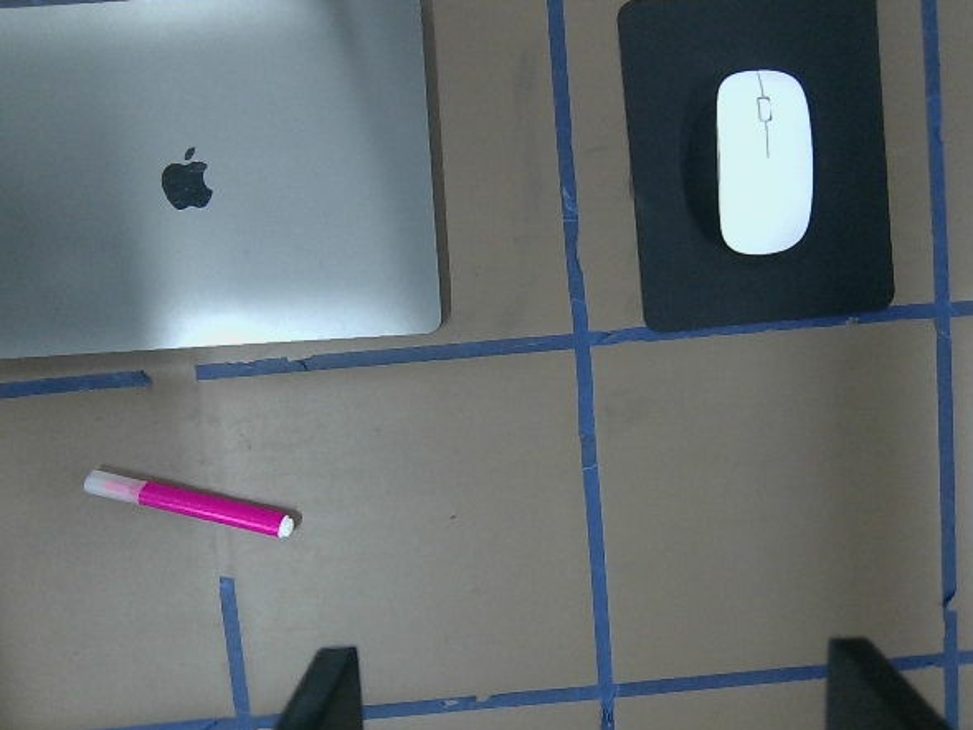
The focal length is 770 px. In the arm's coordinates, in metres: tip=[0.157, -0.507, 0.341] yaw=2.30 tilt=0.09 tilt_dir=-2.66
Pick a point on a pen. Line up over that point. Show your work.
Pen: at (190, 504)
Spot straight below the gripper: (541, 456)
Offset right in the image: about -0.227 m
Offset up in the image: about -0.024 m
Image right, in the arm's axes = (cos(yaw), sin(yaw)) = (cos(2.30), sin(2.30)) = (-0.666, 0.746)
Image up, in the arm's axes = (-sin(yaw), cos(yaw)) = (-0.746, -0.666)
Move = offset right * image right + offset up * image up = -0.227 * (-0.666, 0.746) + (-0.024) * (-0.746, -0.666) = (0.169, -0.153) m
New position = tip + move = (0.157, -0.507) + (0.169, -0.153) = (0.326, -0.660) m
Distance to move = sqrt(0.169^2 + (-0.153)^2) = 0.228 m
Lined up before moving (within 0.02 m)? 0.228 >= 0.02, so no
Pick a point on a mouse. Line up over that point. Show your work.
Mouse: at (764, 161)
Spot straight below the gripper: (541, 456)
Offset right in the image: about 0.138 m
Offset up in the image: about 0.182 m
Image right, in the arm's axes = (cos(yaw), sin(yaw)) = (cos(2.30), sin(2.30)) = (-0.666, 0.746)
Image up, in the arm's axes = (-sin(yaw), cos(yaw)) = (-0.746, -0.666)
Move = offset right * image right + offset up * image up = 0.138 * (-0.666, 0.746) + 0.182 * (-0.746, -0.666) = (-0.228, -0.018) m
New position = tip + move = (0.157, -0.507) + (-0.228, -0.018) = (-0.071, -0.525) m
Distance to move = sqrt((-0.228)^2 + (-0.018)^2) = 0.229 m
Lined up before moving (within 0.02 m)? 0.229 >= 0.02, so no
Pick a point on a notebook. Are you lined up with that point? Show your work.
Notebook: at (215, 170)
Spot straight below the gripper: (541, 456)
Offset right in the image: about -0.200 m
Offset up in the image: about 0.186 m
Image right, in the arm's axes = (cos(yaw), sin(yaw)) = (cos(2.30), sin(2.30)) = (-0.666, 0.746)
Image up, in the arm's axes = (-sin(yaw), cos(yaw)) = (-0.746, -0.666)
Move = offset right * image right + offset up * image up = -0.200 * (-0.666, 0.746) + 0.186 * (-0.746, -0.666) = (-0.006, -0.273) m
New position = tip + move = (0.157, -0.507) + (-0.006, -0.273) = (0.151, -0.780) m
Distance to move = sqrt((-0.006)^2 + (-0.273)^2) = 0.273 m
Lined up (within 0.02 m)? 0.273 >= 0.02, so no
